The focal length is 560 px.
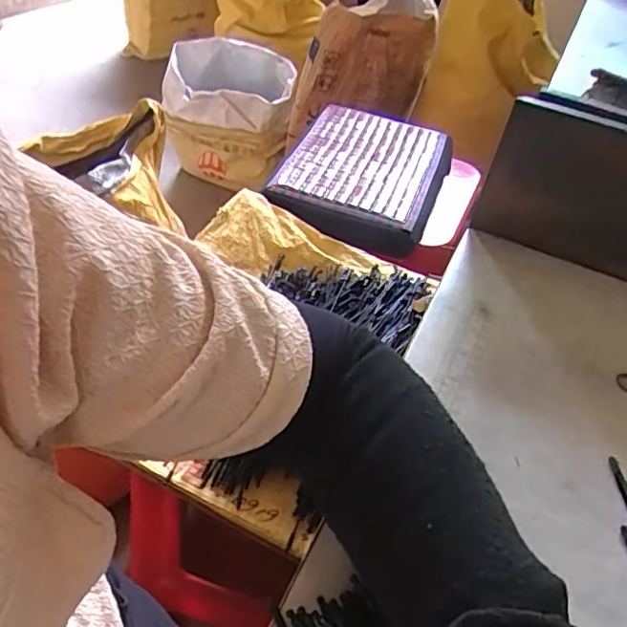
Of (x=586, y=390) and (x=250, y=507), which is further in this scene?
(x=250, y=507)

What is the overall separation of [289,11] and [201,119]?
353 mm

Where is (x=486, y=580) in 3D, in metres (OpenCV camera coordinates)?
(0.060, 0.093, 0.195)

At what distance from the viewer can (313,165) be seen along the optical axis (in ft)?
2.939

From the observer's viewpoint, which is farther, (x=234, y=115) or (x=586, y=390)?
(x=234, y=115)

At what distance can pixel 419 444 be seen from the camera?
0.765 ft

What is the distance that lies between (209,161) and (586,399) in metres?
1.393

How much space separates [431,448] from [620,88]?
1.746 ft

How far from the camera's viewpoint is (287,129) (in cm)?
143.3

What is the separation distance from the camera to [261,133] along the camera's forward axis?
1.454 m

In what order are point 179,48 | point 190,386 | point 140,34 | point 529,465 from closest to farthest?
1. point 190,386
2. point 529,465
3. point 179,48
4. point 140,34

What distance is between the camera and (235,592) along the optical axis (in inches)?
30.98

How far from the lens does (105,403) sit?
19.5cm

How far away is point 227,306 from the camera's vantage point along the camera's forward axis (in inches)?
8.49

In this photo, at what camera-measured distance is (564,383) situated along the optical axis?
39.1cm

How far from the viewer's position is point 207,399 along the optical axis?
0.722 feet

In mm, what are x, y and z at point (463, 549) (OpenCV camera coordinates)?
(54, 85, 203)

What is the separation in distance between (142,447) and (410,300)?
0.479 meters

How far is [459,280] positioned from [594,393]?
0.130 metres

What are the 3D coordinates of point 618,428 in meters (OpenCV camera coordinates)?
(0.197, 0.074, 0.362)

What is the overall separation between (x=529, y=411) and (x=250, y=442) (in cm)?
21.2

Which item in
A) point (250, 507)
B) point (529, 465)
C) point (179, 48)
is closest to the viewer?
point (529, 465)

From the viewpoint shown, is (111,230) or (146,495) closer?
(111,230)
